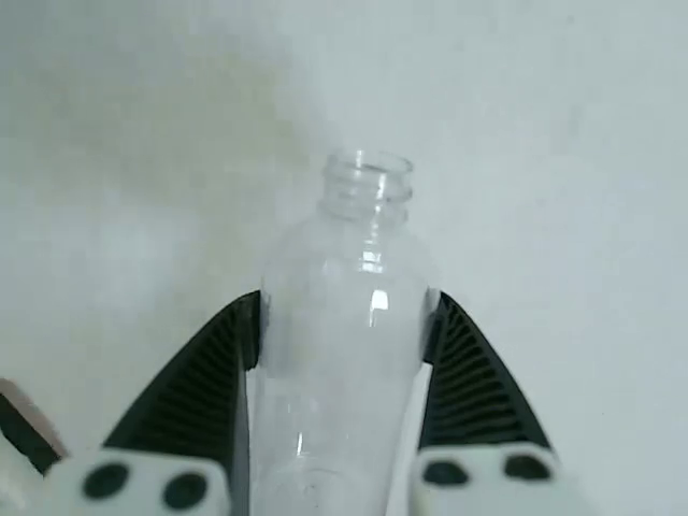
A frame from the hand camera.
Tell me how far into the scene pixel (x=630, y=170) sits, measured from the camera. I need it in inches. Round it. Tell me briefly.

Looking through the camera, pixel (x=630, y=170) is about 7 inches away.

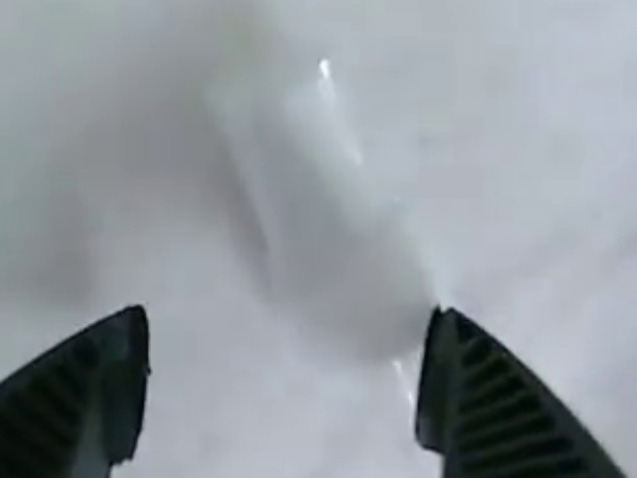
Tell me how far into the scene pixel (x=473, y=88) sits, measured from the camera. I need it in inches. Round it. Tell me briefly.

Looking through the camera, pixel (x=473, y=88) is about 6 inches away.

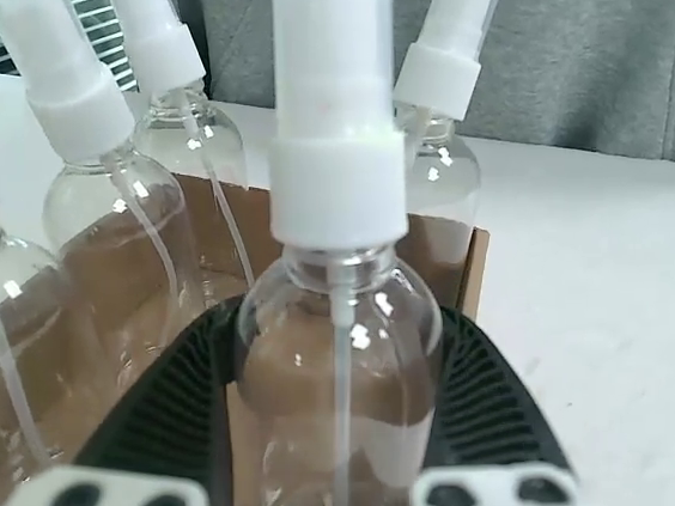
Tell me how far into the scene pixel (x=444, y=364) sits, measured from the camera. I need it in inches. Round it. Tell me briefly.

Looking through the camera, pixel (x=444, y=364) is about 4 inches away.

